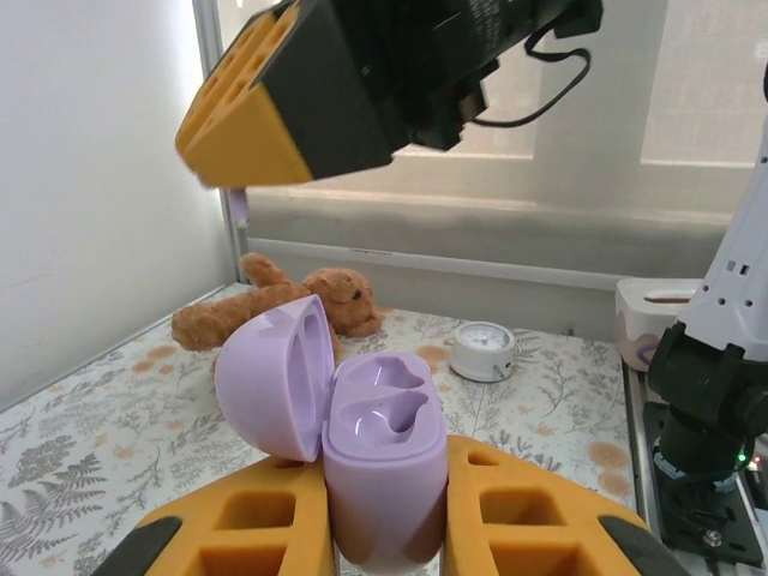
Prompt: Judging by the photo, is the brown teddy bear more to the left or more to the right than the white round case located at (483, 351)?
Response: left

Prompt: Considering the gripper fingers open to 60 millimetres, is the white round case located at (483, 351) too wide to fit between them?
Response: yes

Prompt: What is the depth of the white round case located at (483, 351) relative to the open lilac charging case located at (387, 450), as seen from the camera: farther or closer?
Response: farther

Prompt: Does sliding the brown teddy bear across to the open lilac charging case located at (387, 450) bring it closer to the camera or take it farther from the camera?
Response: closer

